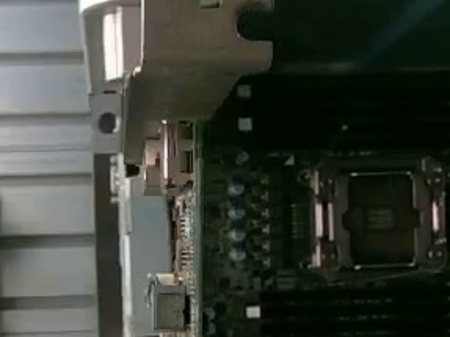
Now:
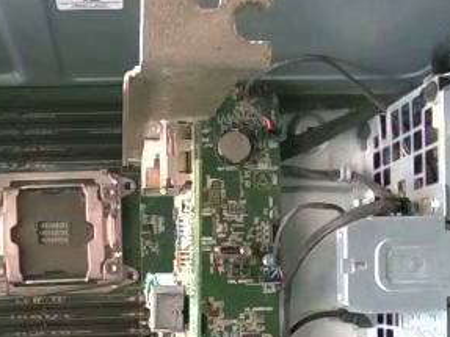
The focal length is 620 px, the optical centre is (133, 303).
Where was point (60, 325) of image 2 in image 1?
[381, 309]
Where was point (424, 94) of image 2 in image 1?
out of view
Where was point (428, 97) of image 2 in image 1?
out of view
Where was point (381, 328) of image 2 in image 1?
out of view
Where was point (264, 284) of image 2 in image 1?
out of view
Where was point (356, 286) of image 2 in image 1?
out of view
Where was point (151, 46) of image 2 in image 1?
moved
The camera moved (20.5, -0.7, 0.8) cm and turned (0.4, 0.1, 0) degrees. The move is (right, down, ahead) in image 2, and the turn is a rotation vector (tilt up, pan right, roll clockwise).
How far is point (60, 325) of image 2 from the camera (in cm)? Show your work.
In image 1: (381, 309)
Lens distortion: small
Corrected for the turn = (381, 309) rotated by (-0.4, -0.1, 0) degrees = (380, 313)
Parallax in x = 380 − 60 = 320 px
Pixels from centre = 380 − 133 = 247 px
Depth = (focal length × move right − pixels from centre × move ahead) / parallax = (620 × 20.5 − 247 × 0.8) / 320 = (12710 − 197.6) / 320 = 12512.4 / 320 = 39.1 cm
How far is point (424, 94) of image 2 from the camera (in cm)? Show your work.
In image 1: out of view, so can't triangulate
Depth by eye ≈ 32.9 cm
